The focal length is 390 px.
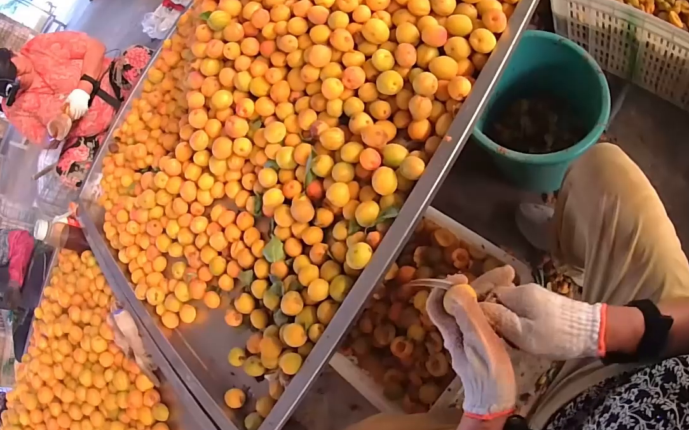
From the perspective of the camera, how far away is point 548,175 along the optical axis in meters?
0.840

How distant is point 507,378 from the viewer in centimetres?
30.9

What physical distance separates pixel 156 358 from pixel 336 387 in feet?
1.609

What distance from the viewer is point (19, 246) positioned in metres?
1.077

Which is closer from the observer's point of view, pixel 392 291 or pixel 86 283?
pixel 392 291

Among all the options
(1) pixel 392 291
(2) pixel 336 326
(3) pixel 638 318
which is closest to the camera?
(3) pixel 638 318

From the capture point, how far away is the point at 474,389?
0.317 meters

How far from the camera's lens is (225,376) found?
0.642m

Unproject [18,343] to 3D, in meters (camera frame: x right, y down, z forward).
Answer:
(-1.360, 0.512, 1.136)

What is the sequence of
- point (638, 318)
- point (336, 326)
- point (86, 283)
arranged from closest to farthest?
point (638, 318) < point (336, 326) < point (86, 283)

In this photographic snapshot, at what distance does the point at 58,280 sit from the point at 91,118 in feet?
1.984

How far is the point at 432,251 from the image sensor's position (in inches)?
27.95

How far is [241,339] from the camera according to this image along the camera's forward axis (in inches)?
26.37

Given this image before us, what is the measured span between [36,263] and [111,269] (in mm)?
788

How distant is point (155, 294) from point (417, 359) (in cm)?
52.6

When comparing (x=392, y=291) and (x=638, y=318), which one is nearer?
(x=638, y=318)

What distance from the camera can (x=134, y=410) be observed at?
691 mm

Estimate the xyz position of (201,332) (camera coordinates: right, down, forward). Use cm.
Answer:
(-28.1, 22.9, 70.6)

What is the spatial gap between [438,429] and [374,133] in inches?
17.60

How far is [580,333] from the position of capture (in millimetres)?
292

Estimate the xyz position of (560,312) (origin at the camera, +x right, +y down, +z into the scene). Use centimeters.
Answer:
(19.8, 8.4, 30.8)

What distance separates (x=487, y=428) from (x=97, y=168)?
123.6 cm
